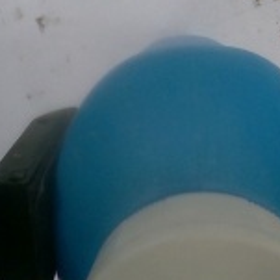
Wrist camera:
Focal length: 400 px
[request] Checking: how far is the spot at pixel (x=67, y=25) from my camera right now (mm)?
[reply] about 198 millimetres
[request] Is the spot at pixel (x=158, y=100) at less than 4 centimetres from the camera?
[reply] nope
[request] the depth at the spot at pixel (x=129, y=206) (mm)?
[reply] about 75 millimetres
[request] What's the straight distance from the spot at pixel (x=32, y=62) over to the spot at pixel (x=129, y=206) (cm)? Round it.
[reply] about 15 centimetres
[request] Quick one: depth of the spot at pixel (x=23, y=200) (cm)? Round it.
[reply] about 8 centimetres
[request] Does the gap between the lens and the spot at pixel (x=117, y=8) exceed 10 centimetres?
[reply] yep
